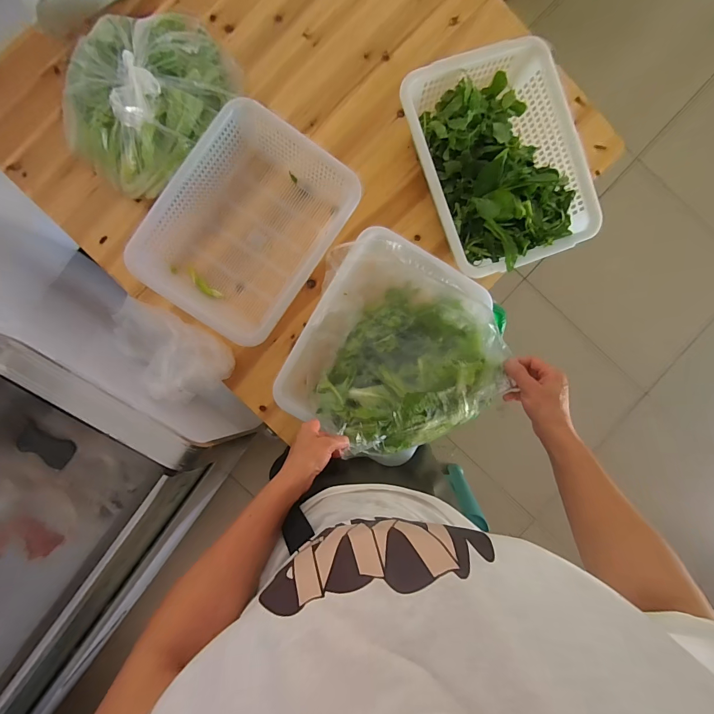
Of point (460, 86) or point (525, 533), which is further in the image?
point (525, 533)

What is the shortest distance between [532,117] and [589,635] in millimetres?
730

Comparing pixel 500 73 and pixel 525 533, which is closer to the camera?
pixel 500 73

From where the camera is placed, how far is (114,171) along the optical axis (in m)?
0.554

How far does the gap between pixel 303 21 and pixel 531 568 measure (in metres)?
0.855

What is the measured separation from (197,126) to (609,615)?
71.9cm

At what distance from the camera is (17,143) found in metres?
0.612

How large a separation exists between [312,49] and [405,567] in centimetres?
80.2

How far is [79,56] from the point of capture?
0.493 metres

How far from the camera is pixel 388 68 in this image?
64.9cm

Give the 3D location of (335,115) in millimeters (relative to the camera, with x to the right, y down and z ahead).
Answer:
(-38, -437, 647)

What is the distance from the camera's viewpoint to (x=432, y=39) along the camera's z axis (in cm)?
65.0

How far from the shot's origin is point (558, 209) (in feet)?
1.863

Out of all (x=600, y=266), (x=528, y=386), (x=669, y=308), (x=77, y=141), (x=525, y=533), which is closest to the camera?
(x=528, y=386)

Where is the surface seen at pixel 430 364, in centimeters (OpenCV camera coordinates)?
(10.6, 1.1, 51.5)

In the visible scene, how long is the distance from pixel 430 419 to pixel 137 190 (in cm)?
58.2

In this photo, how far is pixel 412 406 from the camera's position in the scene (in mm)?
492

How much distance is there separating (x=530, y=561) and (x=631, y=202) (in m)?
1.505

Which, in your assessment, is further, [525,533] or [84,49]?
[525,533]

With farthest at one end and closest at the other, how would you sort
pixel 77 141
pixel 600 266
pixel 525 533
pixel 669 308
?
1. pixel 600 266
2. pixel 669 308
3. pixel 525 533
4. pixel 77 141

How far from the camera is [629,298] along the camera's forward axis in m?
1.367

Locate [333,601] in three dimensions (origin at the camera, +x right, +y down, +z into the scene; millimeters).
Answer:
(-13, 142, 207)

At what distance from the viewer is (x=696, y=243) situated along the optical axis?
1.153 meters
